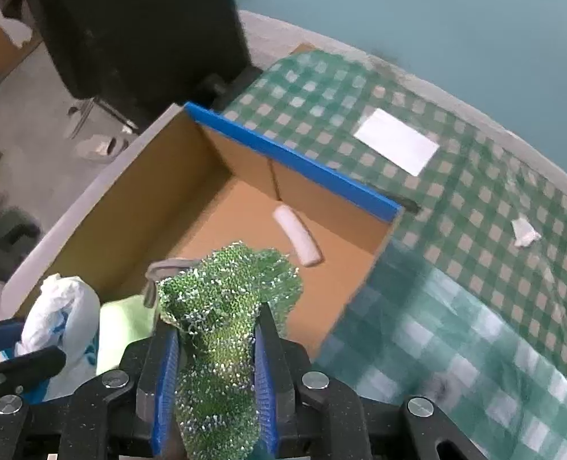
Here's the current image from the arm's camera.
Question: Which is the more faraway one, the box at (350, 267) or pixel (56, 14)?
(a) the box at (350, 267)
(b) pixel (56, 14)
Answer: (b) pixel (56, 14)

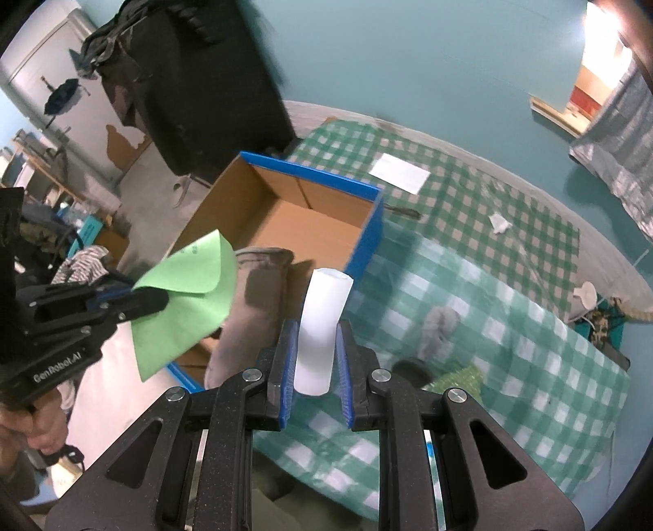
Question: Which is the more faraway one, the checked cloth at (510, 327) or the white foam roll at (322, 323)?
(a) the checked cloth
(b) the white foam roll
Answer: (a) the checked cloth

